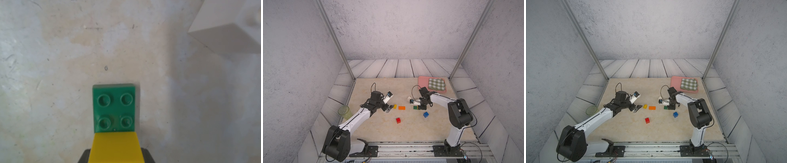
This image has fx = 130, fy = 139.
> The yellow sloped brick seen at (116, 154) — depth?
A) 4.2 cm
B) 2.2 cm
C) 7.8 cm
C
> What's the range from the camera to the green brick seen at (114, 107)?
A) 5.8 cm
B) 9.5 cm
C) 15.8 cm
B
> From the camera, how far is the surface at (226, 144)?
A) 14.1 cm
B) 8.0 cm
C) 4.6 cm
A
> Which one is more distant from the lens: the surface at (16, 9) or the surface at (179, 62)?
A) the surface at (16, 9)
B) the surface at (179, 62)
B
> What's the depth to the surface at (65, 94)?
A) 9.7 cm
B) 5.4 cm
A
> How far into the scene is the surface at (205, 58), counting from the camera?
A) 5.6 cm
B) 11.5 cm
B
> Guess how far the surface at (173, 152) is from the lens.
A) 13.0 cm
B) 7.0 cm
A
> How far does the camera sit from the surface at (201, 45)?
A) 7.5 cm
B) 11.2 cm
B
